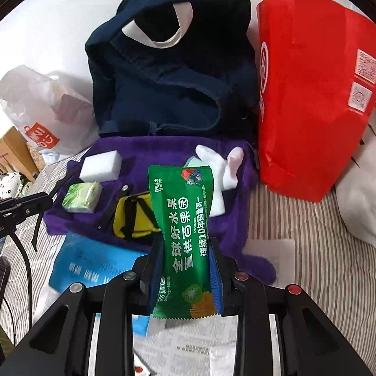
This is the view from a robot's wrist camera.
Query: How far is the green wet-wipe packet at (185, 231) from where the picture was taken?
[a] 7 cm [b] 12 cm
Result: [b] 12 cm
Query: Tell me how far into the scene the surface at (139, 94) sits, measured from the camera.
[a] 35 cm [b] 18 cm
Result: [a] 35 cm
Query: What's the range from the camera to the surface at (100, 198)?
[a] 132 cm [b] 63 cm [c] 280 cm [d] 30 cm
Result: [d] 30 cm
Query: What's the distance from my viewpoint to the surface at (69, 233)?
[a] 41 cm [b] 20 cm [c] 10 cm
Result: [b] 20 cm
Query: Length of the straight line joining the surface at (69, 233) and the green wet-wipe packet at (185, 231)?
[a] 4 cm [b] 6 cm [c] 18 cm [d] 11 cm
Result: [c] 18 cm
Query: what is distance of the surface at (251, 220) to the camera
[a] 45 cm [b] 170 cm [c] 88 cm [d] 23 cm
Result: [d] 23 cm
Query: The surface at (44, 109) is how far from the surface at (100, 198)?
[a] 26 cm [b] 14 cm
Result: [a] 26 cm
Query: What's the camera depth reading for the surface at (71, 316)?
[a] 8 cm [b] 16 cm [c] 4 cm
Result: [c] 4 cm
